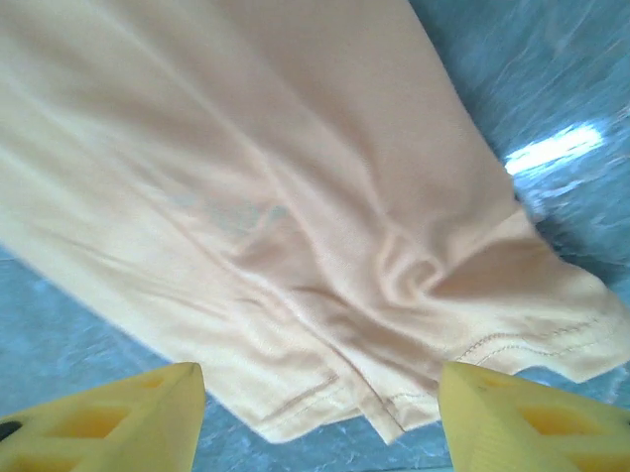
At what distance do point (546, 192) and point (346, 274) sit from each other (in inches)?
2.91

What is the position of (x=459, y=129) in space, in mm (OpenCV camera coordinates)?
(42, -31, 112)

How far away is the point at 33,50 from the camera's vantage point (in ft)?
0.43

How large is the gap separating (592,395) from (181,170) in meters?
0.19

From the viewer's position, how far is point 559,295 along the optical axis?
0.412 feet

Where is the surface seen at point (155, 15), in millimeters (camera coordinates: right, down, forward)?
(-47, -65, 114)

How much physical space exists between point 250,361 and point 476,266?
126 mm

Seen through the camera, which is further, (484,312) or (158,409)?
(484,312)

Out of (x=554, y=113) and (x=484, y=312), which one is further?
(x=484, y=312)

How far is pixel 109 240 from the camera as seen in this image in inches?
6.96

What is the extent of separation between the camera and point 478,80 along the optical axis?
0.10 metres

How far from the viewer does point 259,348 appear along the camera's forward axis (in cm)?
19.5

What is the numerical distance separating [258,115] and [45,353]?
0.24 metres

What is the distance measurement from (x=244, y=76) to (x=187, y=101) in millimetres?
23

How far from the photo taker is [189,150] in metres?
0.14

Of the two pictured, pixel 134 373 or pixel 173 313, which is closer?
pixel 173 313

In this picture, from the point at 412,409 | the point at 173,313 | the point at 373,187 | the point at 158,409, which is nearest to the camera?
the point at 158,409

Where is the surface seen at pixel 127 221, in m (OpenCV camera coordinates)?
(-0.081, -0.006, 0.167)

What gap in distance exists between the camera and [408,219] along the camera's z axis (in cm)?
13.0

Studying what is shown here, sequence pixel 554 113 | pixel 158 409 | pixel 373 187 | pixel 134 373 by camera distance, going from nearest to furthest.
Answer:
1. pixel 158 409
2. pixel 554 113
3. pixel 373 187
4. pixel 134 373

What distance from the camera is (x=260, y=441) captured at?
25.4cm

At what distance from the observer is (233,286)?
0.17 m
